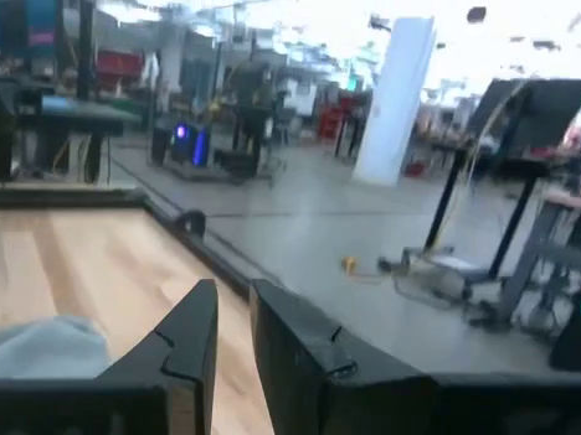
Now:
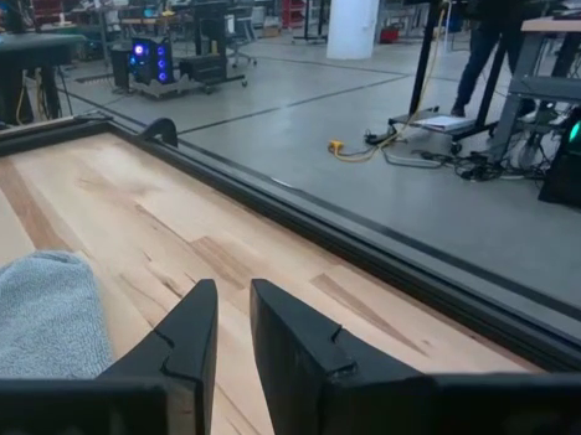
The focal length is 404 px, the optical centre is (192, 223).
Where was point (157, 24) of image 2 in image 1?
[202, 114]
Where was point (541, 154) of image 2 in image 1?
[553, 319]
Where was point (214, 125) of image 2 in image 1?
[234, 216]
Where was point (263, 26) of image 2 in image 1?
[299, 136]
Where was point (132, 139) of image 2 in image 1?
[163, 221]
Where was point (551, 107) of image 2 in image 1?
[565, 275]
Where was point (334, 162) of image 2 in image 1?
[345, 279]
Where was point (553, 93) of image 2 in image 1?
[566, 261]
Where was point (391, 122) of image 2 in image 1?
[406, 252]
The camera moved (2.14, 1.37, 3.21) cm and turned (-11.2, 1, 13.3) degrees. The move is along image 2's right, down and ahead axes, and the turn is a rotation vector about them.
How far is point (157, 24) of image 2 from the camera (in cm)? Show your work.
In image 1: (202, 114)
Lens distortion: small
Without the rotation = (202, 114) rotated by (11.2, -1, -13.3) degrees = (159, 26)
Shift in x = 159 - 157 = 2 px, too small to triangulate
Depth ≈ 494.1 cm
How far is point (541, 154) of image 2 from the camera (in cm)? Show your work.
In image 1: (553, 319)
Lens distortion: small
Without the rotation = (553, 319) rotated by (11.2, -1, -13.3) degrees = (541, 156)
Shift in y = 156 - 154 = 2 px, too small to triangulate
Depth ≈ 245.4 cm
